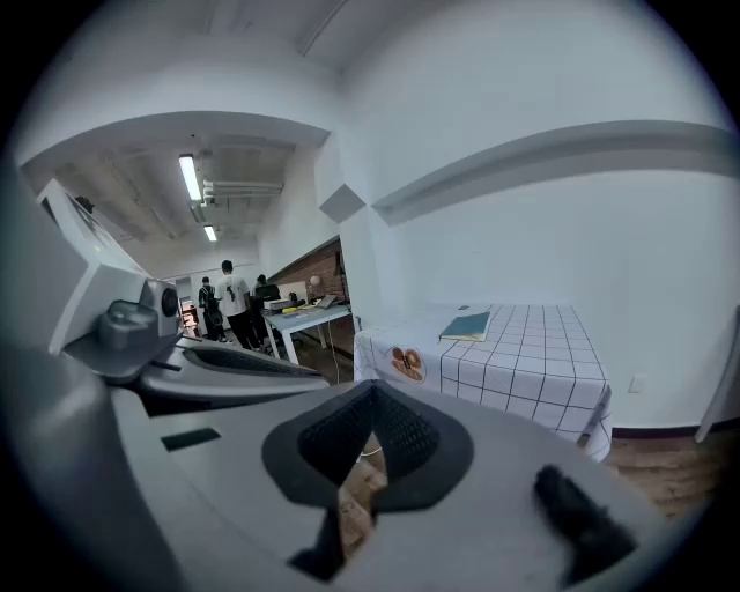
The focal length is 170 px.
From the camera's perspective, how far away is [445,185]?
0.875 metres

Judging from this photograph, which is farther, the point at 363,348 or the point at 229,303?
the point at 229,303

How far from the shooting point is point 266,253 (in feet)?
14.131

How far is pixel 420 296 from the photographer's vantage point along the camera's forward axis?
1175mm

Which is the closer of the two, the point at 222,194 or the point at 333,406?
the point at 333,406

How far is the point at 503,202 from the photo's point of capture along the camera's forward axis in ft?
2.227

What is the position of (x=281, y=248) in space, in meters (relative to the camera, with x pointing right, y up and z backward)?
(-1.755, 0.899, -3.097)

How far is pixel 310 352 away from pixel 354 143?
268.1 cm

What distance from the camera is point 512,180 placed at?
0.614 metres

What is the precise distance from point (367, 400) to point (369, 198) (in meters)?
1.268

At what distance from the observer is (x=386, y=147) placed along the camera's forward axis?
92.0 centimetres

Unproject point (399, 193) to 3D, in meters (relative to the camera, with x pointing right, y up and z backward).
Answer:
(0.169, 0.631, -0.999)

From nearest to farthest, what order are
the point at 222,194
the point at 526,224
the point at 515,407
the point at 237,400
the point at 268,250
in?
the point at 237,400
the point at 515,407
the point at 526,224
the point at 222,194
the point at 268,250

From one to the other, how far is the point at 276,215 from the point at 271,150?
1314 millimetres

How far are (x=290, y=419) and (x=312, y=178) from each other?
2352mm

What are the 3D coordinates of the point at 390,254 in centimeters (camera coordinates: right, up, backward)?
(12.8, 28.5, -123.6)

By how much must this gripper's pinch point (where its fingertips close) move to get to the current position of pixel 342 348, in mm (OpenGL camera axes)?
(-382, -658, -2114)

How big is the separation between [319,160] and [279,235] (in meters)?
2.362

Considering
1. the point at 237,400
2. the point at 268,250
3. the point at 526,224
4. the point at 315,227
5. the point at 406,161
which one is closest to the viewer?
the point at 237,400

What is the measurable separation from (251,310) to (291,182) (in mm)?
2082

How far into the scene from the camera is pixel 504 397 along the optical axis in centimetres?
31.6

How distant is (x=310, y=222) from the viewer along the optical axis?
6.494 feet

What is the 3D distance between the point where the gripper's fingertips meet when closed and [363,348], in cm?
63.9

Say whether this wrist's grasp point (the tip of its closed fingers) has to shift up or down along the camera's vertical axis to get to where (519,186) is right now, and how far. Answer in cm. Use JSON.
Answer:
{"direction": "up", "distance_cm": 56.2}

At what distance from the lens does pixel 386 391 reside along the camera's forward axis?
0.090 metres

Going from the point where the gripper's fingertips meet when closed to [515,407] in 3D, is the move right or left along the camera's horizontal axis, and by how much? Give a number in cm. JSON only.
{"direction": "right", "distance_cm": 33.8}

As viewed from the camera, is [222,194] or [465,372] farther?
[222,194]
